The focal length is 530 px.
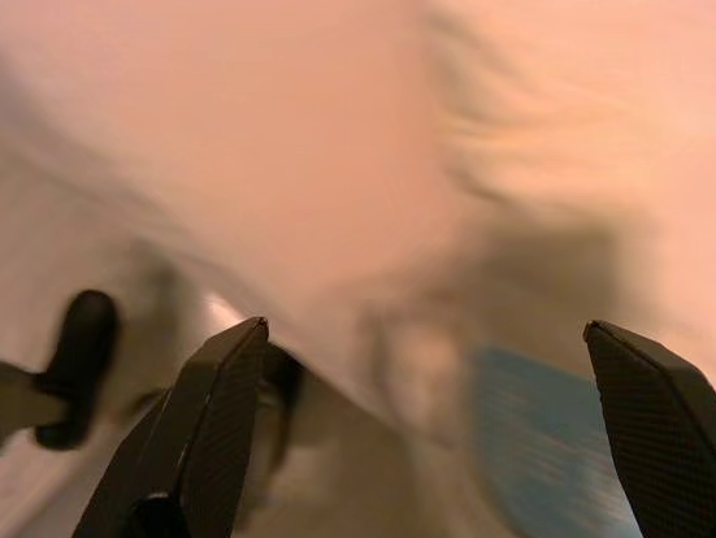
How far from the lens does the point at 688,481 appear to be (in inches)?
2.90

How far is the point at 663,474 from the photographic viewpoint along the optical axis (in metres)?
0.08

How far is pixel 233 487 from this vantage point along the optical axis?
88 mm

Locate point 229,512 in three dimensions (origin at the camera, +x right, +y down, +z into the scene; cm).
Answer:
(-2.1, 3.9, 8.5)

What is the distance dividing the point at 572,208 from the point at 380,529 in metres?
0.70

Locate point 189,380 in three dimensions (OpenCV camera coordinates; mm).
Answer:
(-26, 17, 83)

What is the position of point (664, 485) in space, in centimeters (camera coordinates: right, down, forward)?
(4.8, 3.4, 8.0)

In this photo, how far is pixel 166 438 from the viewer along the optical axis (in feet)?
0.24

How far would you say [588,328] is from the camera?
115mm

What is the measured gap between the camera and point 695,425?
2.91 inches

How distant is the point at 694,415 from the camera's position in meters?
0.07

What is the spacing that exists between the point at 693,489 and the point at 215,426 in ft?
0.23

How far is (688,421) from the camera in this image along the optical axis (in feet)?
0.25

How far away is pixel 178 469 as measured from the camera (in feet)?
0.23

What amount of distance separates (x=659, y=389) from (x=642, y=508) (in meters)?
0.02
